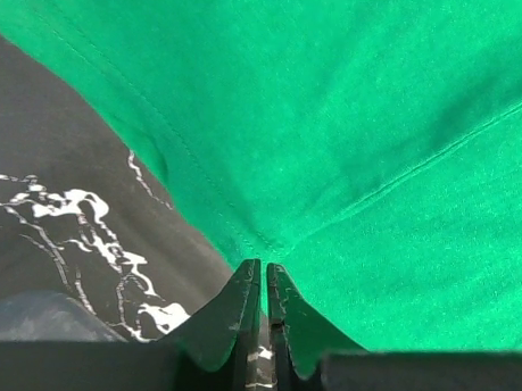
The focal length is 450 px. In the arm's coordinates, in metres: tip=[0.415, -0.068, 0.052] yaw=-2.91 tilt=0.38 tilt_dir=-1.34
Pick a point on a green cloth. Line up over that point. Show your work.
Green cloth: pixel (387, 118)
Going straight down, the gripper lands at: (264, 219)
Offset right in the picture ≈ 0.045 m
Offset up in the picture ≈ 0.043 m
Picture right, in the arm's axes = (cos(yaw), sin(yaw)) = (cos(-2.91), sin(-2.91)) = (-0.973, -0.230)
Picture up, in the arm's axes = (-sin(yaw), cos(yaw)) = (0.230, -0.973)
Move = offset right · picture right + offset up · picture up = 0.045 · (-0.973, -0.230) + 0.043 · (0.230, -0.973) = (-0.034, -0.052) m
New position = tip + move = (0.415, -0.068) + (-0.034, -0.052) = (0.381, -0.120) m
Distance to move = √((-0.034)² + (-0.052)²) = 0.062 m
Lined up already (within 0.02 m)? 0.062 ≥ 0.02, so no
